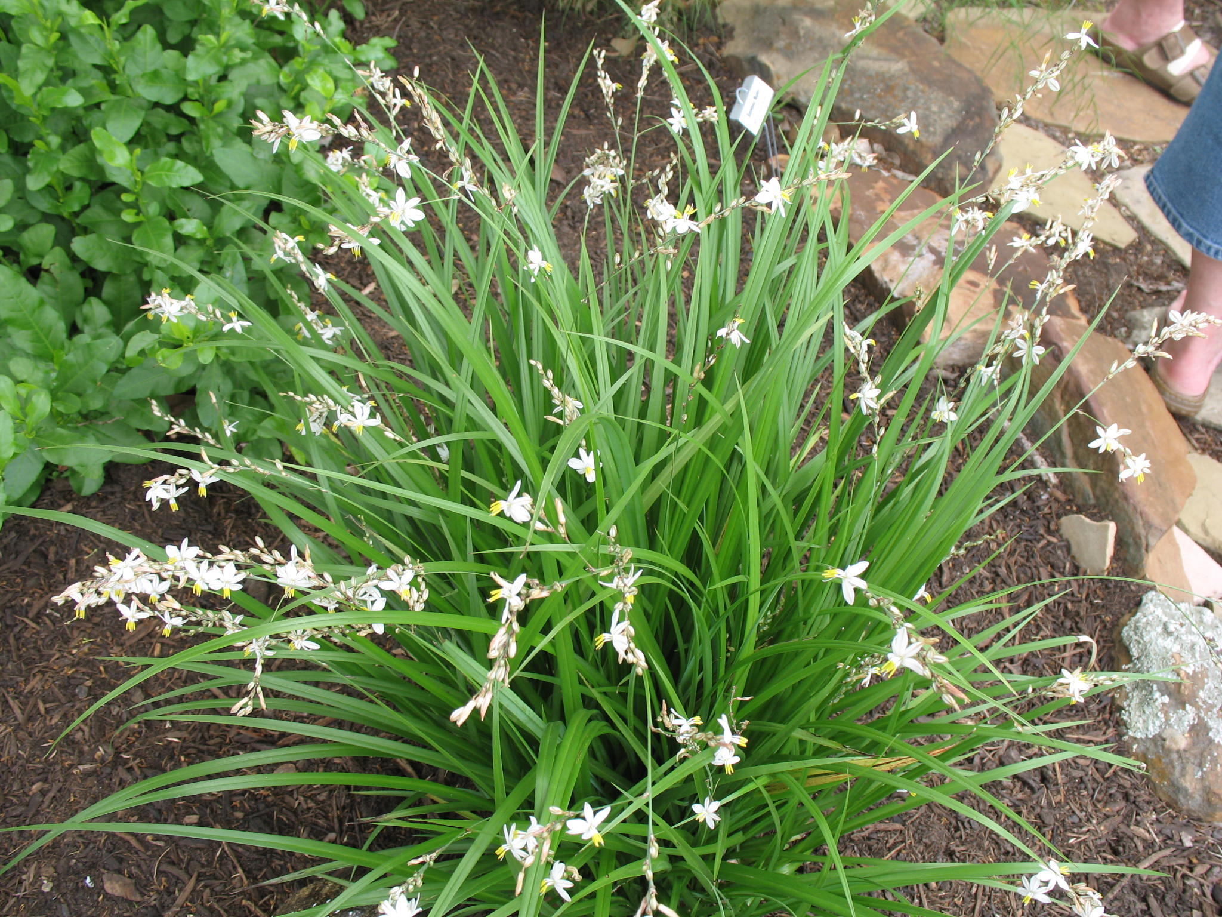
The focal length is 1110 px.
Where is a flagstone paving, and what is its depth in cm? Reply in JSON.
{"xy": [1060, 187], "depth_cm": 198.4}
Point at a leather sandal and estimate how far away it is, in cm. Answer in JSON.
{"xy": [1160, 61], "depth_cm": 220.5}
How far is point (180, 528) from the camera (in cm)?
135.4
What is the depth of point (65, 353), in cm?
126.8
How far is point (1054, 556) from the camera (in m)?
1.503
